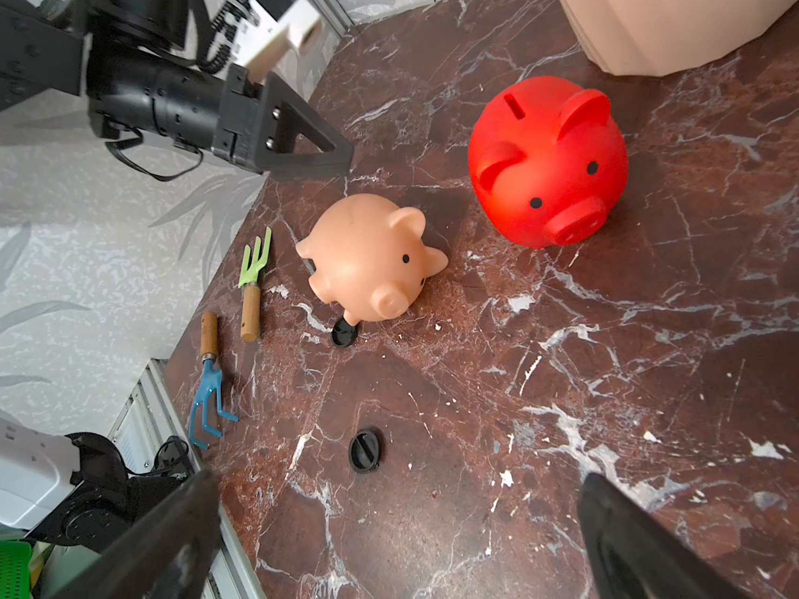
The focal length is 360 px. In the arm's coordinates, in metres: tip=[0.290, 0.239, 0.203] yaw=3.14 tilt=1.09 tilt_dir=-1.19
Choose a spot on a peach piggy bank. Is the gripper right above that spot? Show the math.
Peach piggy bank: at (372, 257)
Where the gripper would land: (572, 491)
Gap right in the image ≈ -0.097 m
Gap up in the image ≈ 0.154 m
Image right, in the arm's axes = (cos(yaw), sin(yaw)) = (cos(3.14), sin(3.14)) = (-1.000, 0.002)
Image up, in the arm's axes = (-sin(yaw), cos(yaw)) = (-0.002, -1.000)
Move = gap right * image right + gap up * image up = -0.097 * (-1.000, 0.002) + 0.154 * (-0.002, -1.000) = (0.097, -0.154) m
Target = tip + move = (0.290, 0.239) + (0.097, -0.154) = (0.387, 0.085) m
Length of the move = sqrt(0.097^2 + (-0.154)^2) = 0.182 m
Lined up (within 0.02 m)? 0.182 >= 0.02, so no
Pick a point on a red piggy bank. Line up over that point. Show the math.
Red piggy bank: at (546, 153)
Where the gripper would land: (572, 491)
Gap right in the image ≈ 0.045 m (measured in the arm's xy plane; from this camera angle, the point appears left of the landing spot)
Gap up in the image ≈ 0.171 m
Image right, in the arm's axes = (cos(yaw), sin(yaw)) = (cos(3.14), sin(3.14)) = (-1.000, 0.002)
Image up, in the arm's axes = (-sin(yaw), cos(yaw)) = (-0.002, -1.000)
Move = gap right * image right + gap up * image up = 0.045 * (-1.000, 0.002) + 0.171 * (-0.002, -1.000) = (-0.045, -0.171) m
Target = tip + move = (0.290, 0.239) + (-0.045, -0.171) = (0.245, 0.068) m
Length of the move = sqrt((-0.045)^2 + (-0.171)^2) = 0.177 m
Lined up to begin with (within 0.02 m)? 0.177 >= 0.02, so no
